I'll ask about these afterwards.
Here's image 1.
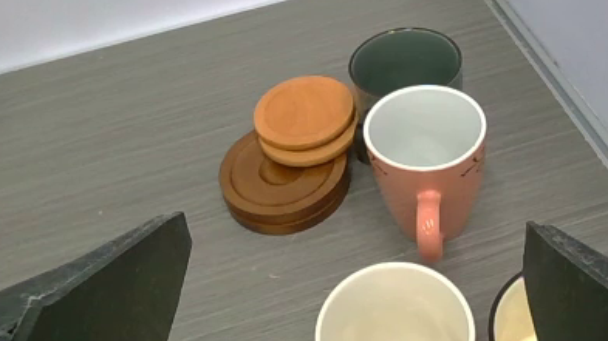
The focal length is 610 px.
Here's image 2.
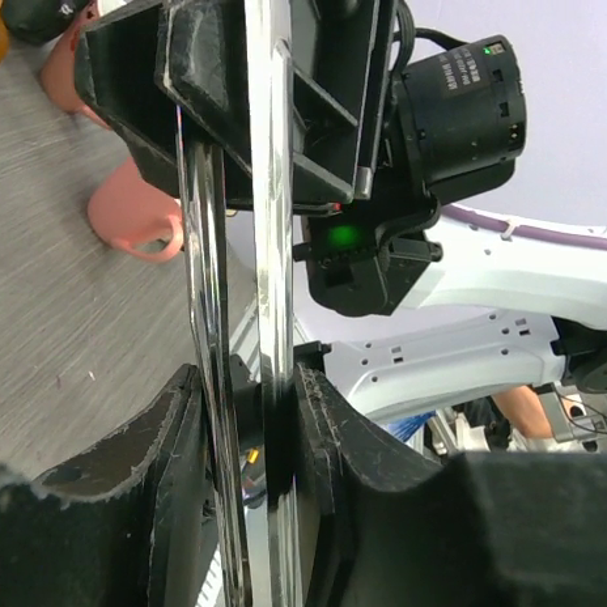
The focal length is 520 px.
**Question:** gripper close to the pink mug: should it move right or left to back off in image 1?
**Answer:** Left

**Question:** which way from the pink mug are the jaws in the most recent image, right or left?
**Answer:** Right

